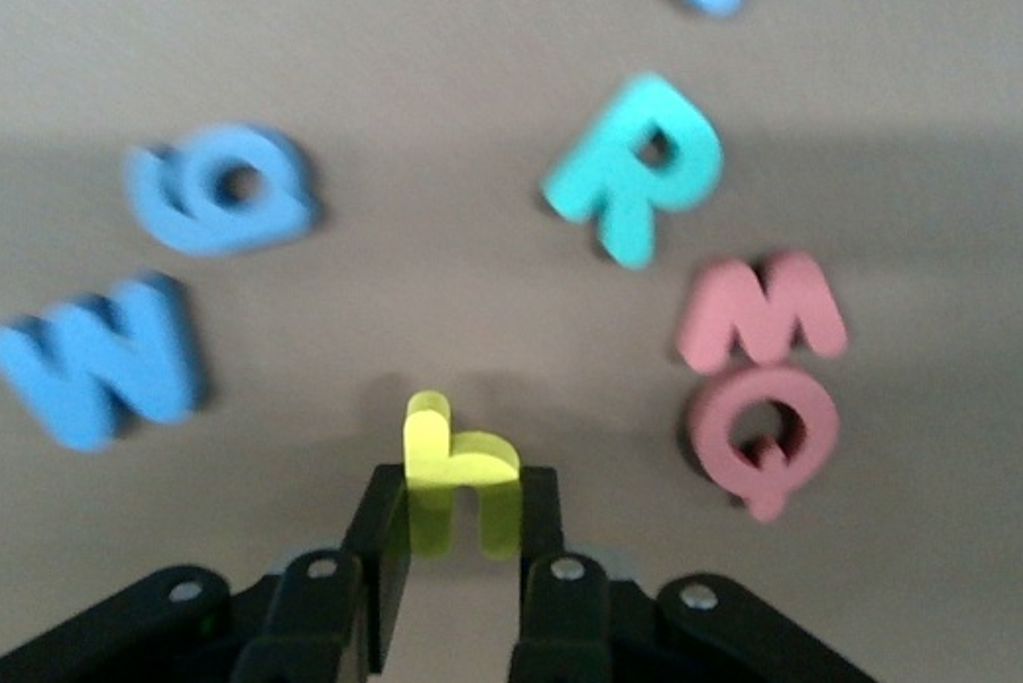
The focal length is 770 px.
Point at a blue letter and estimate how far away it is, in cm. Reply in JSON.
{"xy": [604, 178], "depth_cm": 15.7}
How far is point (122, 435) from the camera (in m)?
0.17
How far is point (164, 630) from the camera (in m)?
0.10
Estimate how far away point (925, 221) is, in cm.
17.1
